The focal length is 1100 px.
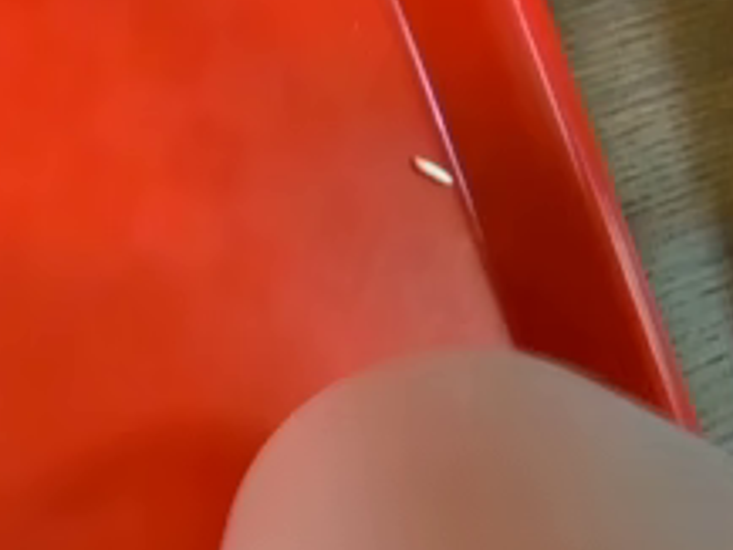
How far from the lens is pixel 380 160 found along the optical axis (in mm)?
174

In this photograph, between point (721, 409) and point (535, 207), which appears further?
point (721, 409)

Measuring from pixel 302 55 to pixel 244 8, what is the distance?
1.1cm

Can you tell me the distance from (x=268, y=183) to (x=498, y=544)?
9.5 centimetres

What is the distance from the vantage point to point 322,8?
0.175m

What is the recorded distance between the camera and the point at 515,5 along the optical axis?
173 millimetres

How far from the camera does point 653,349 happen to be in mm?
173

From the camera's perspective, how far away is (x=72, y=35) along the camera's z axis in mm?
156

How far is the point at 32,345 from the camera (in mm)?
146

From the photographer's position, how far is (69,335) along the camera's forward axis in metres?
0.148

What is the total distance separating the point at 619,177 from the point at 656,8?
3.2 cm

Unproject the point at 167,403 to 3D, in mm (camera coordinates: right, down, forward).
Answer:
(-28, 18, 153)

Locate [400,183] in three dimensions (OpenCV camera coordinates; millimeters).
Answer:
(4, -14, 175)

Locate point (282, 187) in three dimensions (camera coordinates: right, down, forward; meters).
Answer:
(-0.013, -0.013, 0.166)

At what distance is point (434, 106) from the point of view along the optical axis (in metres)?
0.180

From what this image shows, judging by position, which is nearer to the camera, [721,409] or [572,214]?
[572,214]

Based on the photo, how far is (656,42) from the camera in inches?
8.07

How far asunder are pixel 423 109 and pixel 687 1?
6.0 centimetres
